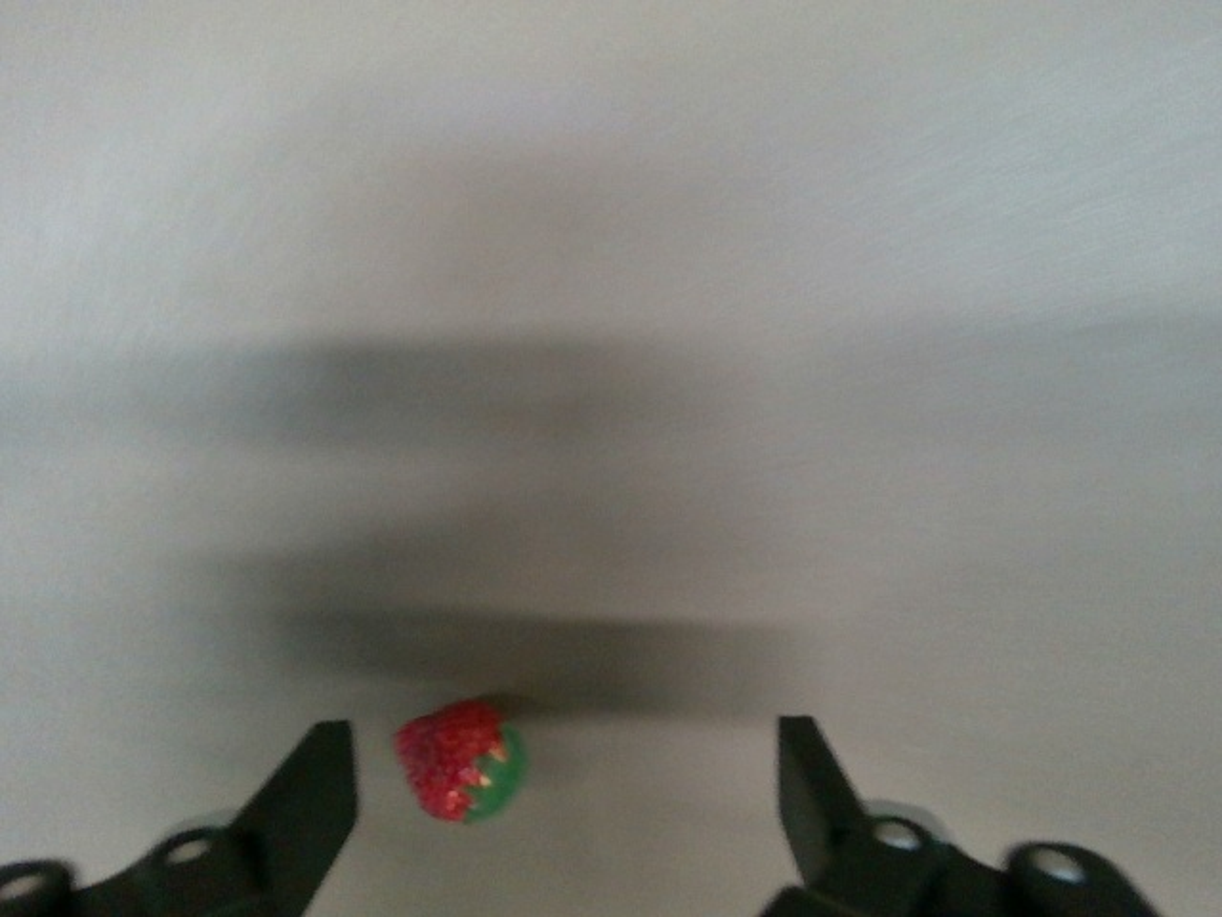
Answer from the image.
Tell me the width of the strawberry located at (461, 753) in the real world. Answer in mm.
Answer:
About 32 millimetres across.
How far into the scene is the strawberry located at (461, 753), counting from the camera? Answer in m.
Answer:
Around 0.202 metres.
